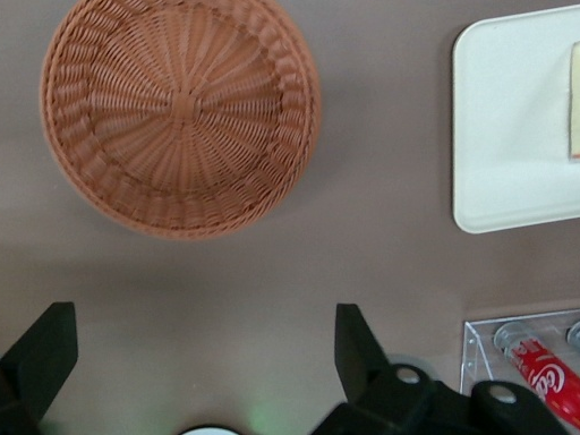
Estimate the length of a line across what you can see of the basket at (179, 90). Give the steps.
Actual size ≈ 28.8 cm
Edges: (84, 195), (276, 4)
Size in the image = sqrt((276 - 84)^2 + (195 - 4)^2) = 271 px
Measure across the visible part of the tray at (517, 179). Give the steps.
Actual size ≈ 26.6 cm
Edges: (527, 14), (527, 224)
Size in the image = 224 - 14 = 210 px
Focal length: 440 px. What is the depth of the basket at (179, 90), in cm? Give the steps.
Depth = focal length * actual size / size in the image = 440 * 28.8 / 271 = 46.8 cm
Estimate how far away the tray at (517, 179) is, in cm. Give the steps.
Depth = focal length * actual size / size in the image = 440 * 26.6 / 210 = 55.7 cm
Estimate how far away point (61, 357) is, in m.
0.136
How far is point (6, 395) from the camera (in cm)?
9.6
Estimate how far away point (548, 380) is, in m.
0.527
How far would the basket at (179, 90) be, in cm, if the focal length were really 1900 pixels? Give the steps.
Depth = focal length * actual size / size in the image = 1900 * 28.8 / 271 = 201.9 cm
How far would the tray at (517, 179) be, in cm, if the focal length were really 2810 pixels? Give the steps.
Depth = focal length * actual size / size in the image = 2810 * 26.6 / 210 = 355.9 cm
